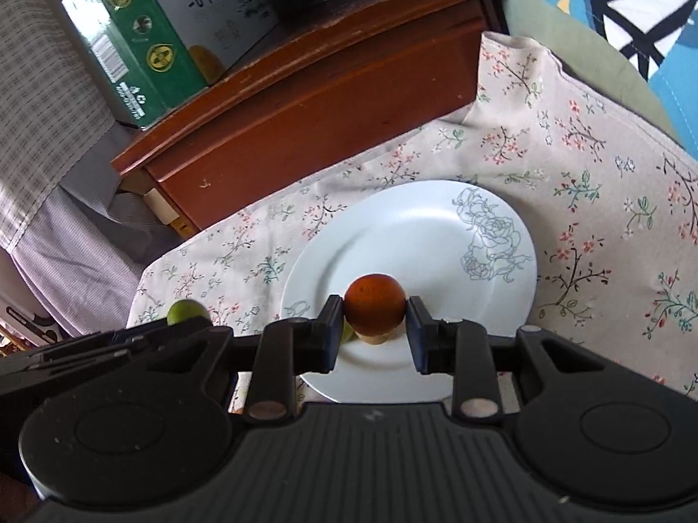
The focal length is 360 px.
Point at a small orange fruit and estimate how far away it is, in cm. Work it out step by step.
Location: (375, 302)
Edge pixels: (351, 328), (397, 282)
Span in pixels = sqrt((397 - 351)^2 + (328 - 282)^2) = 65 px
Real span ≈ 2.7 cm
Distance from the camera = focal length * real span / span in pixels = 360 * 2.7 / 65 = 15.0 cm
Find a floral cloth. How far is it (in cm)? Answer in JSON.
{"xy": [619, 209], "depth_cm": 22.4}
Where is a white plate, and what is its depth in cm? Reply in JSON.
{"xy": [426, 233], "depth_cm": 30.3}
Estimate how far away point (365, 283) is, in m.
0.146
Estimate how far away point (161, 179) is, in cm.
40.1
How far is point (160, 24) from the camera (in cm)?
27.1
